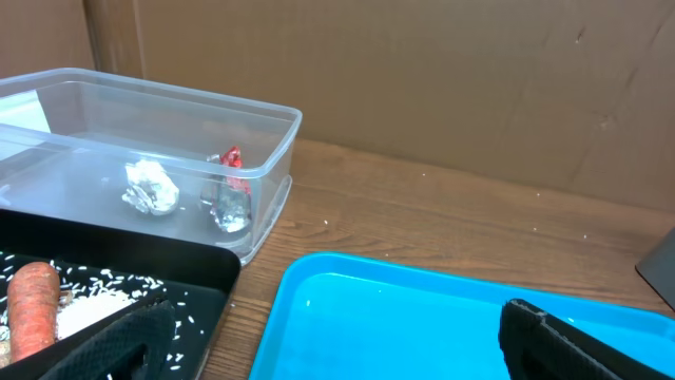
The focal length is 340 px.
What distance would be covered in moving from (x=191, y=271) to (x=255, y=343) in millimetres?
84

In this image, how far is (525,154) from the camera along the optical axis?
23.05 inches

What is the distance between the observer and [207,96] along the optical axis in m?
0.428

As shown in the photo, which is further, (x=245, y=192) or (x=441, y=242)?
(x=441, y=242)

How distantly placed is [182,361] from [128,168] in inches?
6.39

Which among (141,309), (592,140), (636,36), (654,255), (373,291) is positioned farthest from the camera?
(592,140)

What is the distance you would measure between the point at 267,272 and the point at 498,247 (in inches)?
11.20

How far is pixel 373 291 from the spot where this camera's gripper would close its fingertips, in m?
0.239

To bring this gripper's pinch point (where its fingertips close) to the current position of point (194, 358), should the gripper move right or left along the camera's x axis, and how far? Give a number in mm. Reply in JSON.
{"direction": "left", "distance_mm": 101}

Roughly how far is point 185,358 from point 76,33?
0.681 meters

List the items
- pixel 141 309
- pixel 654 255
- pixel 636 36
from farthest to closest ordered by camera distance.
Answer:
pixel 636 36 > pixel 654 255 > pixel 141 309

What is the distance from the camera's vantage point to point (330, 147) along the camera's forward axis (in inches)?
23.99

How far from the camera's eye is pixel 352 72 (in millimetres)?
562

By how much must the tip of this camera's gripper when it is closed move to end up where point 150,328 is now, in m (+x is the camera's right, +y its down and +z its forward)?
(-0.045, 0.000, -0.011)

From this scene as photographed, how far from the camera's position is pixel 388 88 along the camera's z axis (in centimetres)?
56.6

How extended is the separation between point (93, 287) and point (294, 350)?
17.5cm

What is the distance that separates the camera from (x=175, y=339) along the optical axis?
251 millimetres

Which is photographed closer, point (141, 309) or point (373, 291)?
point (141, 309)

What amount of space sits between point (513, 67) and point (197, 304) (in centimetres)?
53.5

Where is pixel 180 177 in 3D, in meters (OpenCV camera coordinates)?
(-0.132, -0.011, 0.285)

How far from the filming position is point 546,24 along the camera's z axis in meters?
0.490

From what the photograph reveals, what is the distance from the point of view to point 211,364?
0.244m

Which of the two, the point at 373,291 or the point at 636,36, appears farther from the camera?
the point at 636,36

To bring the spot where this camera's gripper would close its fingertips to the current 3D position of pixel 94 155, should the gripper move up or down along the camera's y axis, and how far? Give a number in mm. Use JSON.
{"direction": "up", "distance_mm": 64}

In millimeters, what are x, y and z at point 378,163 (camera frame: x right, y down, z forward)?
(67, -47, 584)

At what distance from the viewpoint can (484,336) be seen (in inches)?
11.81

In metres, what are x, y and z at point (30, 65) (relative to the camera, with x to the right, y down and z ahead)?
(-0.506, -0.205, 0.556)
